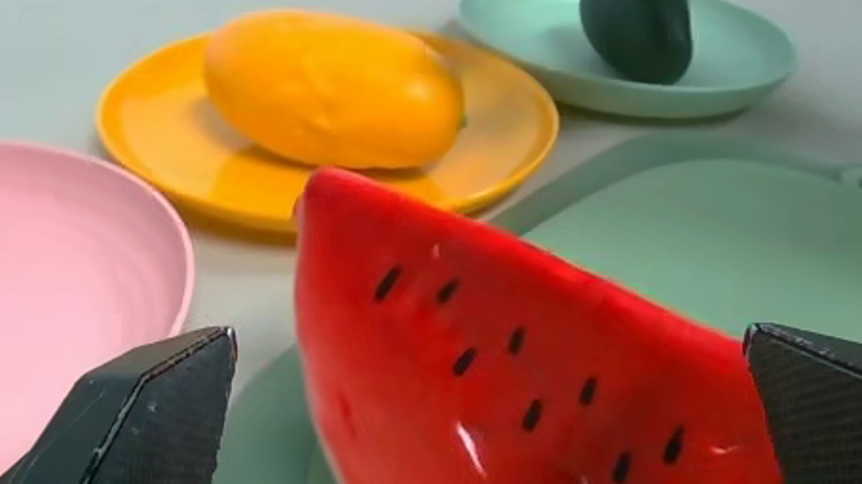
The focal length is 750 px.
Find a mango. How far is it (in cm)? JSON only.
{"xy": [329, 90], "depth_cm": 28.7}
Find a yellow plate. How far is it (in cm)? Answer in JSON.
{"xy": [158, 141], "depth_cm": 31.0}
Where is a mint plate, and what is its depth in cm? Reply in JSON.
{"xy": [731, 67], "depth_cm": 42.0}
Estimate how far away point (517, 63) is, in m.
0.37
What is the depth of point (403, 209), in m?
0.15
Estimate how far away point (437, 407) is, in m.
0.14
